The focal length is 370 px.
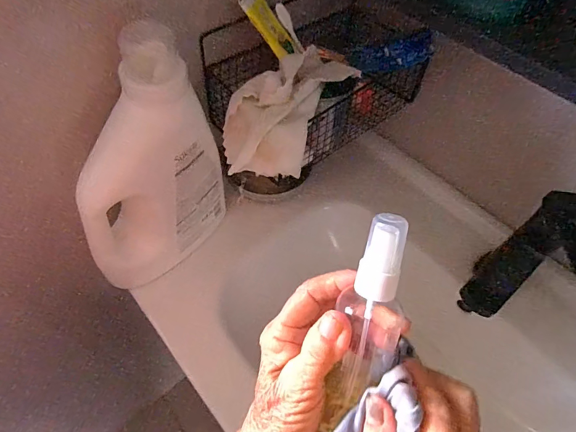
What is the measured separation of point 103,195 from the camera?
0.366m

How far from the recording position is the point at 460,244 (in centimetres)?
58.1

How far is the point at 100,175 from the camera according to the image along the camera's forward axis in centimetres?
35.9

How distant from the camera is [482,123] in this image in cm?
54.0

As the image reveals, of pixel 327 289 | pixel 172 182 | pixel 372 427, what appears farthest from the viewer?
pixel 172 182

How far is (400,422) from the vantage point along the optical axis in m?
0.198

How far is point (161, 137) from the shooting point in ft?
1.197

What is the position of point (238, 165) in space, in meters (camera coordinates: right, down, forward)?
(-0.053, -0.054, 0.399)

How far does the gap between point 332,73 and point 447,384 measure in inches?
13.76

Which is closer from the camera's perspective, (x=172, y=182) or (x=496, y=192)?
(x=172, y=182)

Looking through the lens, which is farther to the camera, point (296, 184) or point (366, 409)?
point (296, 184)

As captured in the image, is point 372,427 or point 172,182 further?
point 172,182

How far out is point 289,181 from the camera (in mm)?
545

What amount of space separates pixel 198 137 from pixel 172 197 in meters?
0.074

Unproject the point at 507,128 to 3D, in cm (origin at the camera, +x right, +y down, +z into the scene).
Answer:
(31.2, -12.4, 52.8)

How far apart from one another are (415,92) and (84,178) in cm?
45.5

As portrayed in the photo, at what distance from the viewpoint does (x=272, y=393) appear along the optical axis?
0.224m

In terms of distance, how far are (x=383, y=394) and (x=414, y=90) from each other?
0.466 metres

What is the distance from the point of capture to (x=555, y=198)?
1.345ft

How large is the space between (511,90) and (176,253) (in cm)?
50.8

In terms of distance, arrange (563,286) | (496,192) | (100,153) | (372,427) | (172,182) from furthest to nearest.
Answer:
1. (496,192)
2. (563,286)
3. (172,182)
4. (100,153)
5. (372,427)

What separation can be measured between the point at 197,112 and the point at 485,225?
451 mm

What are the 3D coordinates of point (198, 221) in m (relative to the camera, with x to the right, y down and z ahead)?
(-0.121, 0.008, 0.499)
